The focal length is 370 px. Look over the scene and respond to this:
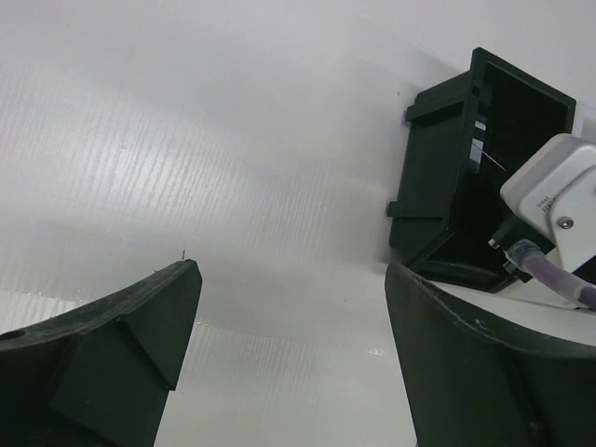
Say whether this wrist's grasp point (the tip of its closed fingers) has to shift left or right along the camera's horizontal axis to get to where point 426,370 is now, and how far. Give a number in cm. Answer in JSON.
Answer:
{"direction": "right", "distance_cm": 3.8}

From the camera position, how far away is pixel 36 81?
0.230m

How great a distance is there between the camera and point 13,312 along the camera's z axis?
0.227 m

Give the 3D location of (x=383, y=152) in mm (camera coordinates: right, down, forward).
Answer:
(73, -67, 328)

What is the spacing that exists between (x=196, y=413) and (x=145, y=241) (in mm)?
133

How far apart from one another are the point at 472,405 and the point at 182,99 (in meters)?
0.261

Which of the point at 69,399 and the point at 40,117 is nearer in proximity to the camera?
the point at 69,399

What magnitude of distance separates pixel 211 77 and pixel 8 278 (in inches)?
7.50

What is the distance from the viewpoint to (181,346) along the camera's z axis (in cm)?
12.7

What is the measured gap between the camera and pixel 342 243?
0.314 m

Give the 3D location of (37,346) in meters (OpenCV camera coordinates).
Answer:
(-0.045, 0.020, 0.061)

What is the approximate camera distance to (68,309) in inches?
9.38

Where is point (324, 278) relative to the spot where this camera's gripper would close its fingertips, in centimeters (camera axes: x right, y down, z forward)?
(2.3, 2.7, 15.8)

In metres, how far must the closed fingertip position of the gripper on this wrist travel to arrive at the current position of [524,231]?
0.112

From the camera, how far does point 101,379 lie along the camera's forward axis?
7.9cm

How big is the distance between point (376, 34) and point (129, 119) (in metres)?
0.222

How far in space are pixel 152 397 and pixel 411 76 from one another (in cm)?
33.4

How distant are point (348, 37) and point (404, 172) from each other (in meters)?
0.127

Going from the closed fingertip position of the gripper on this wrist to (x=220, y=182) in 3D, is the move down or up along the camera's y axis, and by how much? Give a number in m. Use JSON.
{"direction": "up", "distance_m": 0.050}

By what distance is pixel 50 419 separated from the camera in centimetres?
6.6

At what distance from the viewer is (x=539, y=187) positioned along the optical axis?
0.513 ft

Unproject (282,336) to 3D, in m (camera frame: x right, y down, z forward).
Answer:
(-0.016, 0.089, 0.295)

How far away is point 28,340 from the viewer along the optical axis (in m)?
0.067

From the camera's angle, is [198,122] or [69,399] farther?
[198,122]

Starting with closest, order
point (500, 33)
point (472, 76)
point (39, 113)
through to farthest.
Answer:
point (39, 113)
point (472, 76)
point (500, 33)

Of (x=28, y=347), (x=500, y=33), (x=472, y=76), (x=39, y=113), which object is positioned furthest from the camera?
(x=500, y=33)
